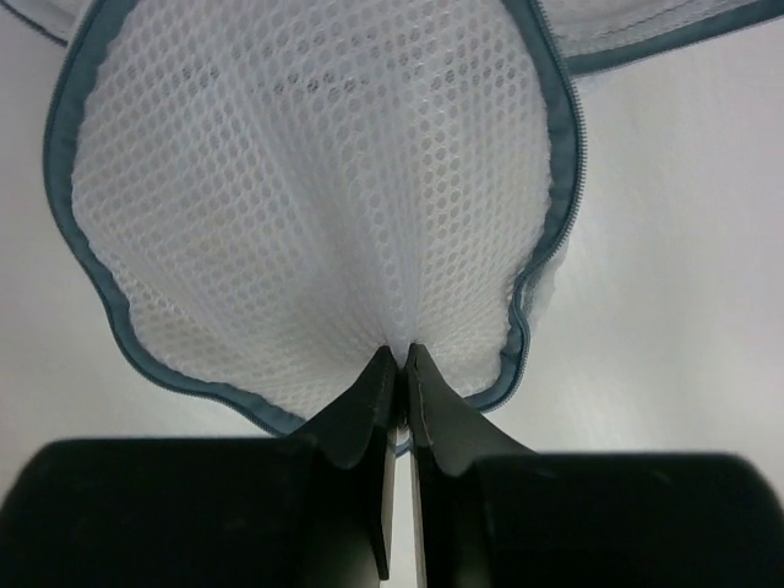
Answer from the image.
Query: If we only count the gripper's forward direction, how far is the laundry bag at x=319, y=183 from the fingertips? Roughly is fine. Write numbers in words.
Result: four centimetres
